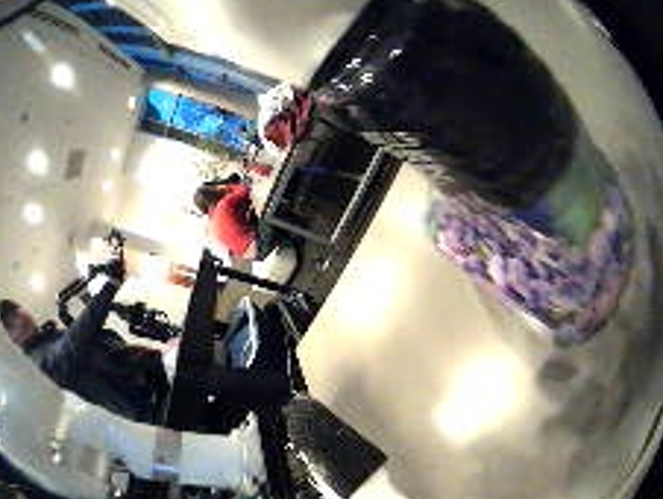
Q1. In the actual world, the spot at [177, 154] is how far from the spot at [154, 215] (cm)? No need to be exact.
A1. 180 cm.

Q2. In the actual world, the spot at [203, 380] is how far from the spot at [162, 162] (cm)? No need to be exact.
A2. 650 cm.

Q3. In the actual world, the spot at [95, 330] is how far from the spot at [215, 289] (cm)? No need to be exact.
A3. 58 cm.

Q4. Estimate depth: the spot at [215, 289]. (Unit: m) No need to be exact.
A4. 0.86 m.

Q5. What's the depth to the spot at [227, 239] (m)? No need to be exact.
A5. 1.77 m.

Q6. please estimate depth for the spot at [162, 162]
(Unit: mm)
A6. 4694 mm.

